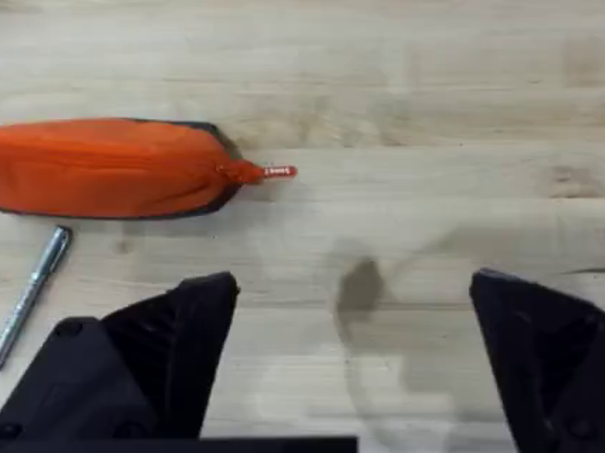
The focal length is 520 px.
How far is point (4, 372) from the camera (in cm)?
45.9
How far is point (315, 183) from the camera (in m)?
0.44
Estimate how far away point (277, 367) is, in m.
0.43
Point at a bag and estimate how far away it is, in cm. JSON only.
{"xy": [81, 168], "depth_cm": 36.6}
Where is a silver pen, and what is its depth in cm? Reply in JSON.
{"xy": [27, 297], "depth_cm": 45.3}
